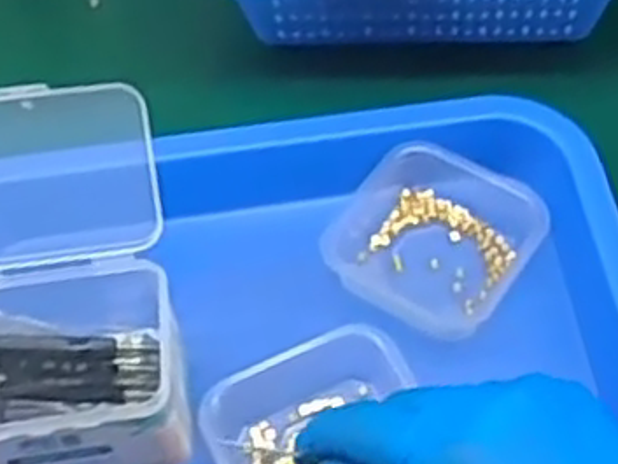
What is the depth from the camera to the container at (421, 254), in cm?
48.6
